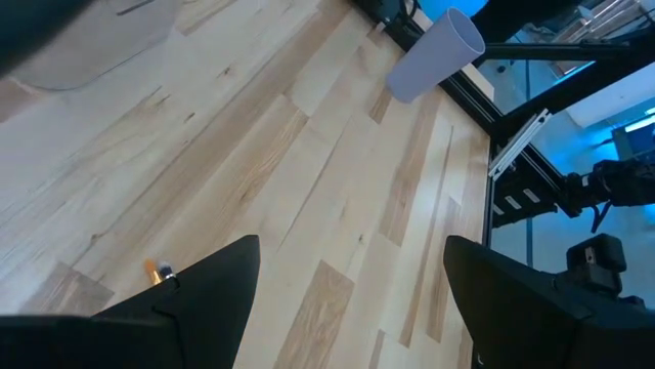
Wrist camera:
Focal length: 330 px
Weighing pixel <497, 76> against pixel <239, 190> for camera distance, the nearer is pixel <239, 190>.
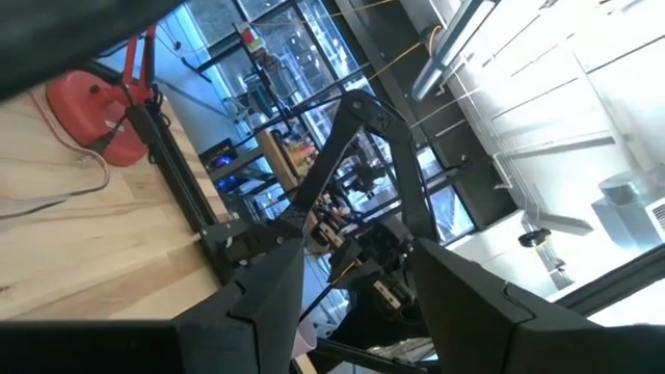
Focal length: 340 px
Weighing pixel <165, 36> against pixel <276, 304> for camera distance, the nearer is pixel <276, 304>.
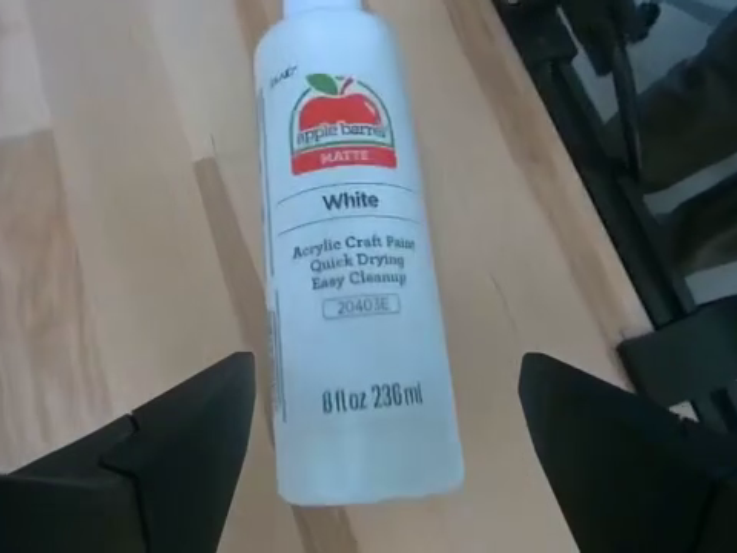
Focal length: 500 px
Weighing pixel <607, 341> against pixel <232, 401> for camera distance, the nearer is pixel <232, 401>.
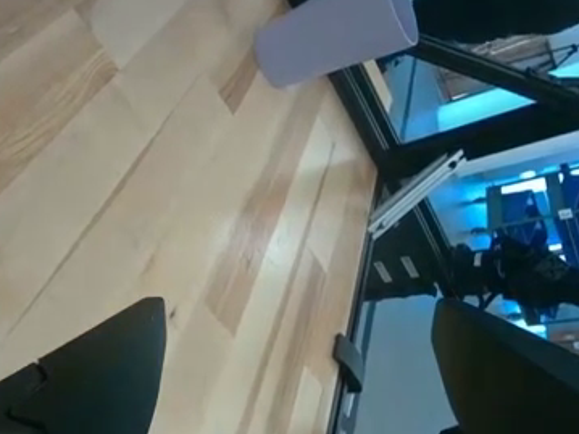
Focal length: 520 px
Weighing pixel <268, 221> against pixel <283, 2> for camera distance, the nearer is pixel <268, 221>.
